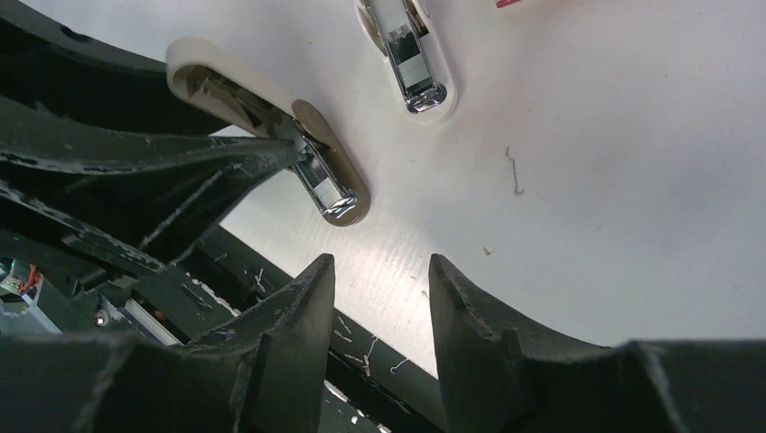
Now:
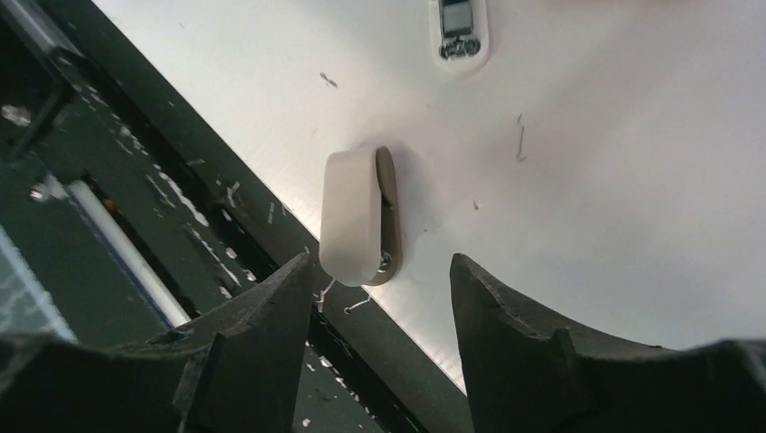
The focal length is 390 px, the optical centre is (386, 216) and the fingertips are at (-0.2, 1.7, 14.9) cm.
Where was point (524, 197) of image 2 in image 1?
[533, 231]
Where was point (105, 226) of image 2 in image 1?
[159, 335]
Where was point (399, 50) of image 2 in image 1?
[370, 114]
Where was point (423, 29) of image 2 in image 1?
[385, 90]
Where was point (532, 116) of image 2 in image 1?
[519, 146]
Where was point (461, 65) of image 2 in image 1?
[432, 113]
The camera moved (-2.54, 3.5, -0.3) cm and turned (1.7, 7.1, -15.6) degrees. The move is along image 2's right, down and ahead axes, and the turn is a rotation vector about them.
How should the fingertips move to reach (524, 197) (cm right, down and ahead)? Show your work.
In image 1: (533, 231)
Lens distortion: small
With the camera's turn undone = (533, 231) rotated by (-1.7, -7.1, 15.6) degrees = (470, 273)
Disparity in y = 273 - 197 = 76 px
Pixels from centre = 273 - 216 = 57 px
Depth = (focal length * move down - pixels from centre * move ahead) / disparity = (390 * 3.5 - 57 * (-0.3)) / 76 = (1365 - (-17.1)) / 76 = 1382.1 / 76 = 18.2 cm
Right of the camera = (x - centre x) * depth / focal length = (524 - 386) * 18.2 / 390 = 6.4 cm
Down from the camera = (y - centre y) * depth / focal length = (197 - 216) * 18.2 / 390 = -0.9 cm
Offset = (right, down, depth) - fingertips = (6.4, -0.9, 18.2) - (-0.2, 1.7, 14.9) = (6.6, -2.6, 3.3) cm
Between the fingers? no
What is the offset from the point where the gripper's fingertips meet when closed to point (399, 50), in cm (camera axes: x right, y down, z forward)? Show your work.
In image 1: (370, 114)
Lens distortion: small
With the camera's turn undone = (370, 114) rotated by (-1.7, -7.1, 15.6) degrees = (349, 118)
Disparity in y = 118 - 50 = 68 px
Pixels from centre = 118 - 216 = -98 px
Depth = (focal length * move down - pixels from centre * move ahead) / disparity = (390 * 3.5 - (-98) * (-0.3)) / 68 = (1365 - 29.4) / 68 = 1335.6 / 68 = 19.6 cm
Right of the camera = (x - centre x) * depth / focal length = (399 - 386) * 19.6 / 390 = 0.7 cm
Down from the camera = (y - centre y) * depth / focal length = (50 - 216) * 19.6 / 390 = -8.3 cm
Offset = (right, down, depth) - fingertips = (0.7, -8.3, 19.6) - (-0.2, 1.7, 14.9) = (0.9, -10.0, 4.7) cm
Between the fingers? no
